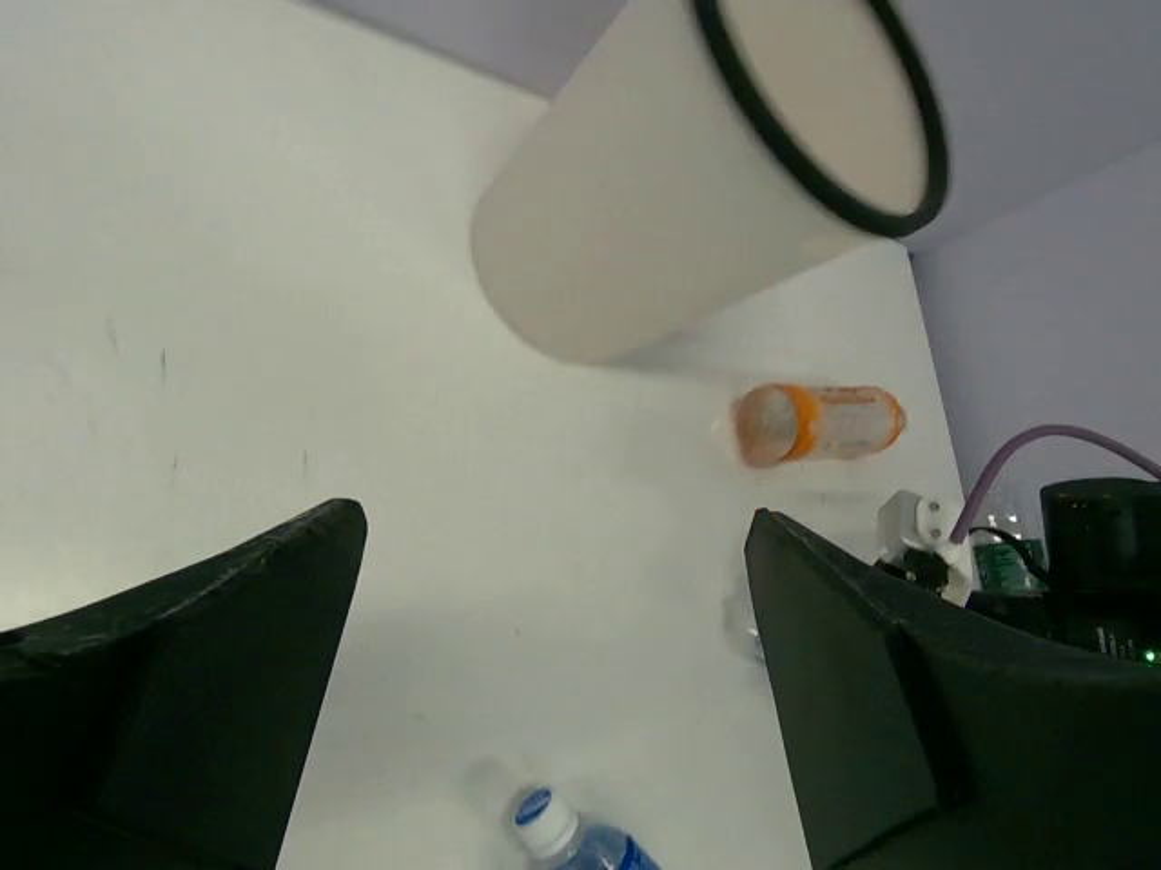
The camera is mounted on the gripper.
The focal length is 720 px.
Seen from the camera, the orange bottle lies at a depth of 23 in.
